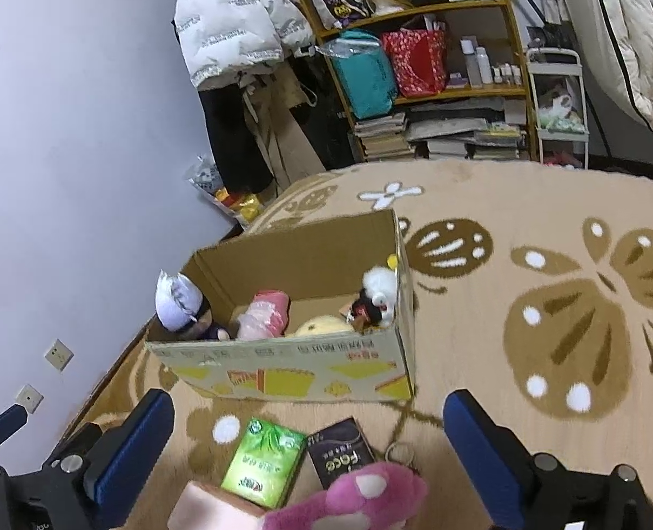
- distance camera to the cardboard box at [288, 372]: 26.8 centimetres
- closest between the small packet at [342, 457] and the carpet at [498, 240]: the small packet
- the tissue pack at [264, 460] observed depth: 24.2 centimetres
